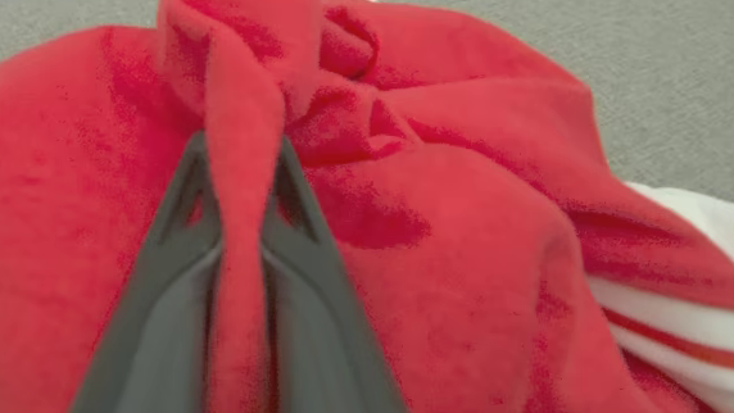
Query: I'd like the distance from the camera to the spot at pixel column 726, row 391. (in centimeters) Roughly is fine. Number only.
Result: 15
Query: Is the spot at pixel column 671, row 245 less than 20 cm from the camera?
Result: Yes
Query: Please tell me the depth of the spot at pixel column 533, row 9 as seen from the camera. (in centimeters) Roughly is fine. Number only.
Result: 32
